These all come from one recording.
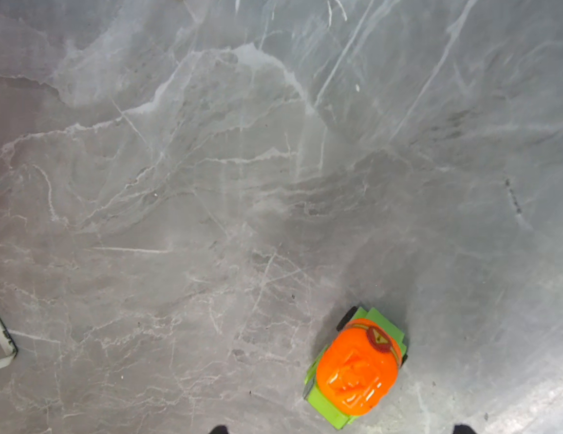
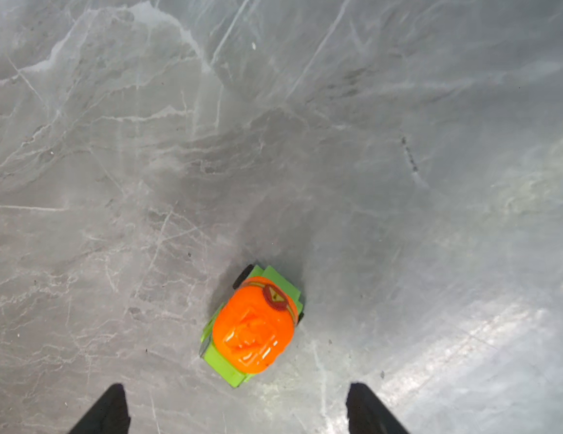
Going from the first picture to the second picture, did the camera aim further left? no
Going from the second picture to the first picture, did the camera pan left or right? left
